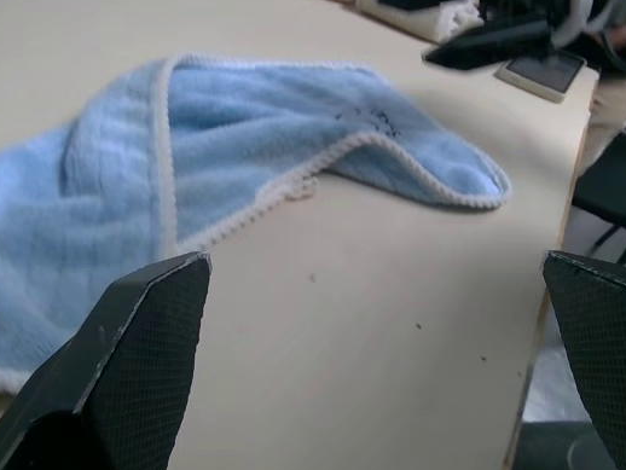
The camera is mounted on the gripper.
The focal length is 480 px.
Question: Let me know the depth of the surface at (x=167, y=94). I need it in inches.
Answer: 11.9 in

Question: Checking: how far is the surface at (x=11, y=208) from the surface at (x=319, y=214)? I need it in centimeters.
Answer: 16.0 cm

